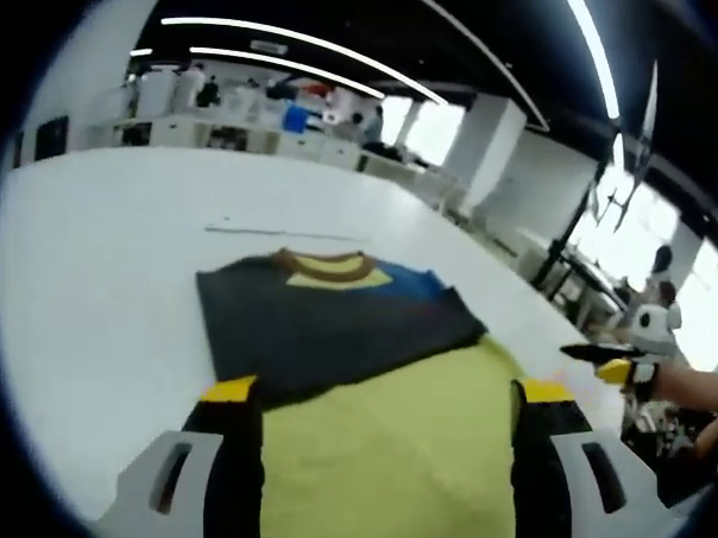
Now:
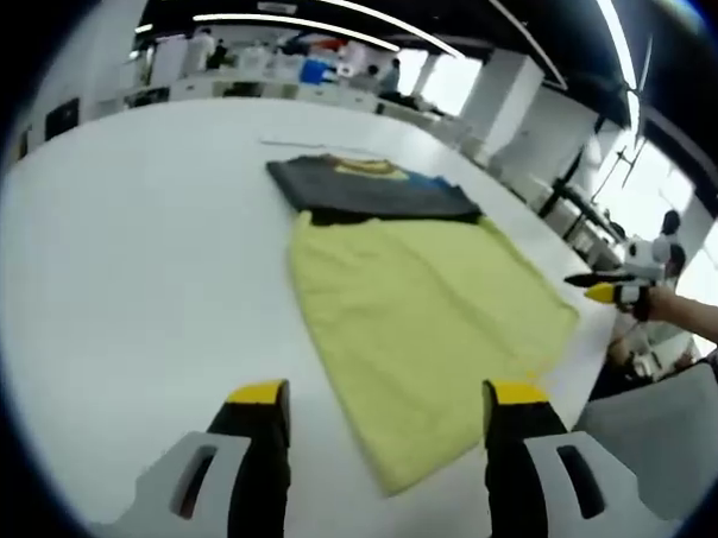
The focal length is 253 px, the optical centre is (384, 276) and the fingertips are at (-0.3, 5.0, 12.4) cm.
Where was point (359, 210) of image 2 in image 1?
[316, 379]
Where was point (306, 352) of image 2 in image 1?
out of view
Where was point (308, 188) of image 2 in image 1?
[241, 332]
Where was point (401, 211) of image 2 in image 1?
[377, 361]
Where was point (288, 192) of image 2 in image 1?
[212, 344]
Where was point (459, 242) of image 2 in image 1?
[454, 383]
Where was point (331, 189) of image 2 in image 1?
[277, 331]
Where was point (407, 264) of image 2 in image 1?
[382, 457]
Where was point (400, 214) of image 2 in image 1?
[375, 367]
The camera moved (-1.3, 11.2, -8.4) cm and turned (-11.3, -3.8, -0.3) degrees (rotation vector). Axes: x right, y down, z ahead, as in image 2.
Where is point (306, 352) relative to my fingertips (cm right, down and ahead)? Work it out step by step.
In image 1: out of view, so can't triangulate
Depth by eye ≈ 15.1 cm
Right of the camera ≈ -5.0 cm
Down from the camera ≈ 4.9 cm
Offset = (right, down, depth) − fingertips = (-5.0, 4.9, 15.1) − (-0.3, 5.0, 12.4) = (-4.7, -0.1, 2.7) cm
Would closing now pinch that exact spot? no
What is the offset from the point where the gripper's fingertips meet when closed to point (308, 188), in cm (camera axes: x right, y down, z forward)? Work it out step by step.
In image 1: (241, 332)
Lens distortion: too large to triangulate
Depth by eye ≈ 27.1 cm
Right of the camera ≈ -8.8 cm
Down from the camera ≈ -10.2 cm
Offset = (right, down, depth) − fingertips = (-8.8, -10.2, 27.1) − (-0.3, 5.0, 12.4) = (-8.5, -15.2, 14.7) cm
Would closing now pinch that exact spot? no
